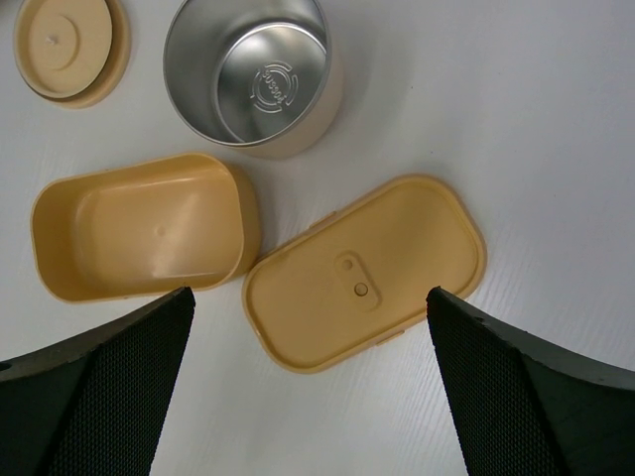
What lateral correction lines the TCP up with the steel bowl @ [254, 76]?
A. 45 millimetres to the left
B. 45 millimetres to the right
A.

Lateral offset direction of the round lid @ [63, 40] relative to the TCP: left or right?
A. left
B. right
A.

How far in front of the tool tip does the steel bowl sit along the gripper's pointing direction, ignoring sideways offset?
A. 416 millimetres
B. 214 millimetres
B.

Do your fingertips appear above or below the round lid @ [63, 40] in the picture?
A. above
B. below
B.

